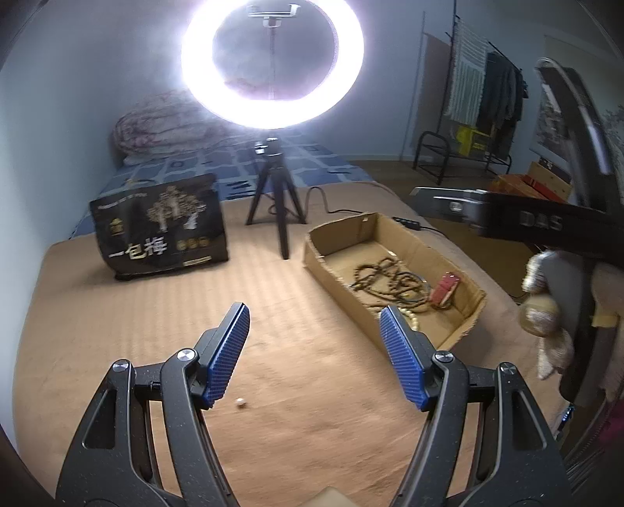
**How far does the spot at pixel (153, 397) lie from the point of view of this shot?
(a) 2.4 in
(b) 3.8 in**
a

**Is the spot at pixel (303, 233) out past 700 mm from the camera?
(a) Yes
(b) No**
b

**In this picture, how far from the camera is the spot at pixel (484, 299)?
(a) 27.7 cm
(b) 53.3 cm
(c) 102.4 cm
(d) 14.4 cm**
a

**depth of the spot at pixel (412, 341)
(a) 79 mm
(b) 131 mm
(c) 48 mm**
a

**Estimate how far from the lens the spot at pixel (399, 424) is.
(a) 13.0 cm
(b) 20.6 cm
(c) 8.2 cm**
b

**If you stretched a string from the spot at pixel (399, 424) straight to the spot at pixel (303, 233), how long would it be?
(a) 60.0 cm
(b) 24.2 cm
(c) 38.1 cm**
c

